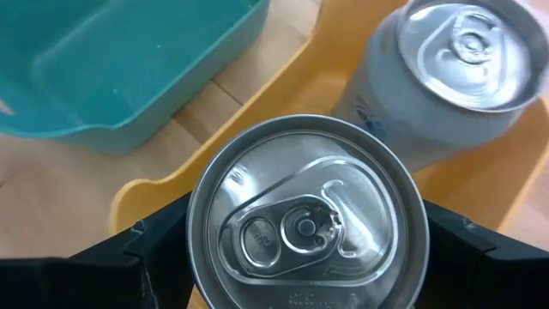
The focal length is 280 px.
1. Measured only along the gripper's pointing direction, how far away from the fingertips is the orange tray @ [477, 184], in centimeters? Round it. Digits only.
5
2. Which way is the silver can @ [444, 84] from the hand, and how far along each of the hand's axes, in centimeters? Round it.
right: 5, up: 5, back: 0
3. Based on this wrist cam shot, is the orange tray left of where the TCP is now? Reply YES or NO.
NO
